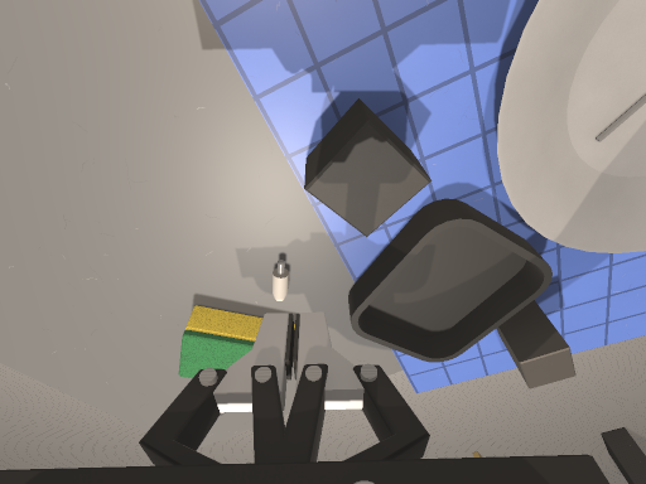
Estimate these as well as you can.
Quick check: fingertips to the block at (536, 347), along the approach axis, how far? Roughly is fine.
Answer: 0.07 m
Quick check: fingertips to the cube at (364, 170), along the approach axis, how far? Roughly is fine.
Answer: 0.07 m
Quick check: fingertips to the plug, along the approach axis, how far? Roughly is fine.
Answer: 0.11 m
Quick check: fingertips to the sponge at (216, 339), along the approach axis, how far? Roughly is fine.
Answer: 0.09 m
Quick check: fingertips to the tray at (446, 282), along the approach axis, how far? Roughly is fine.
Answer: 0.11 m
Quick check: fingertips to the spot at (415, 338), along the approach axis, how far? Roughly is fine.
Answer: 0.11 m
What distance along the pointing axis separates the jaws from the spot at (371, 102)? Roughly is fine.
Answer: 0.11 m
